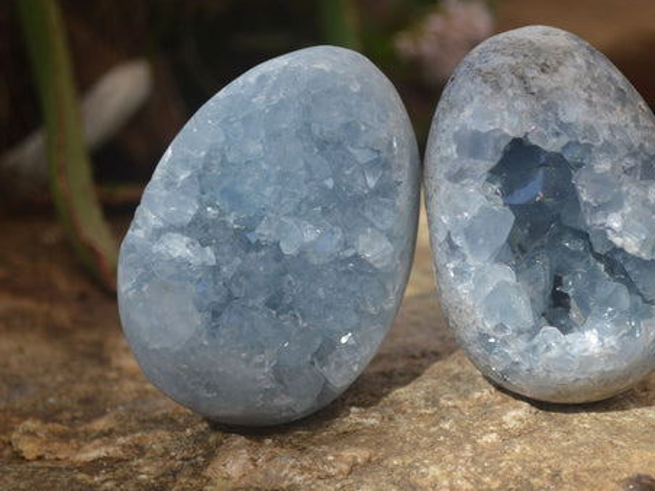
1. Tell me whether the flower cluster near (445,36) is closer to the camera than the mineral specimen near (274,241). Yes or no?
No
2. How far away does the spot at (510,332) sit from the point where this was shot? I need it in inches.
12.9 in
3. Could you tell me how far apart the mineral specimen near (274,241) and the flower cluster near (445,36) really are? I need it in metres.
0.235 m
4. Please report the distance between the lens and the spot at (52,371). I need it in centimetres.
38.0 cm
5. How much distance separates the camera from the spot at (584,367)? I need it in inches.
12.8 in
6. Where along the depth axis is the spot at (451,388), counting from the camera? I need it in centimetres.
34.7 cm
